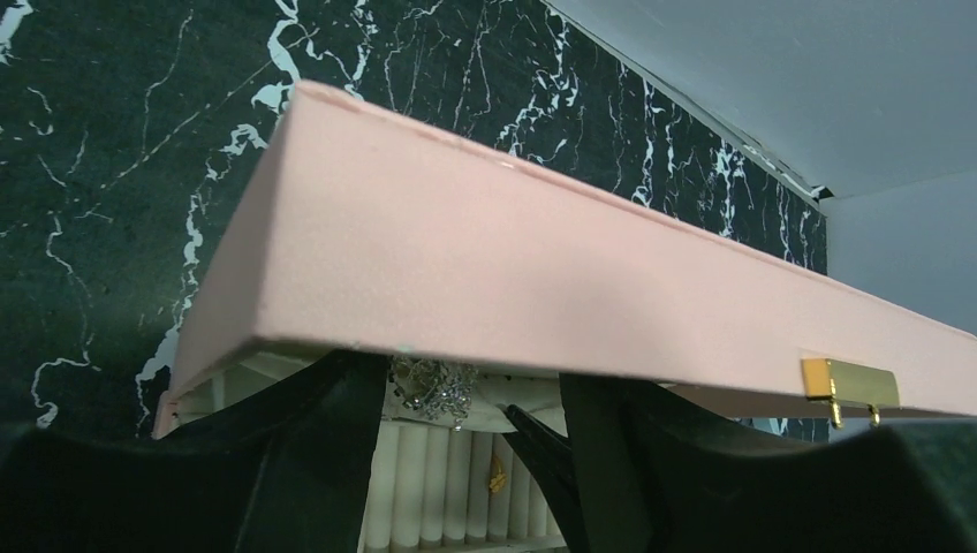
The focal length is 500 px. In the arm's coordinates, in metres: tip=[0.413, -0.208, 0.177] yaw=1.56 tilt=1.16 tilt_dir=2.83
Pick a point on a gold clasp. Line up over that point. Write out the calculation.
Gold clasp: pixel (849, 385)
Where the gripper would land: (471, 340)
Offset right in the image ≈ 0.063 m
Offset up in the image ≈ -0.013 m
Image right, in the arm's axes = (cos(yaw), sin(yaw)) = (cos(1.56), sin(1.56)) = (0.011, 1.000)
Image up, in the arm's axes = (-sin(yaw), cos(yaw)) = (-1.000, 0.011)
Move = offset right * image right + offset up * image up = 0.063 * (0.011, 1.000) + (-0.013) * (-1.000, 0.011) = (0.014, 0.063) m
Goal = tip + move = (0.413, -0.208) + (0.014, 0.063) = (0.427, -0.145) m
Distance to move = sqrt(0.014^2 + 0.063^2) = 0.065 m
Lined up already (within 0.02 m)? 0.065 >= 0.02, so no
